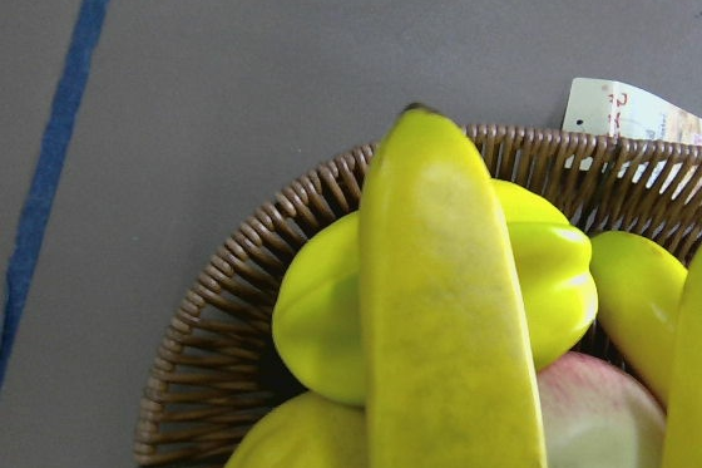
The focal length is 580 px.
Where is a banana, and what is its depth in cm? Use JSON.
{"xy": [453, 407], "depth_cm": 10.9}
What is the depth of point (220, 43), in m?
0.228
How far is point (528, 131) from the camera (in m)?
0.194
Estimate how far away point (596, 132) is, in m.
0.238
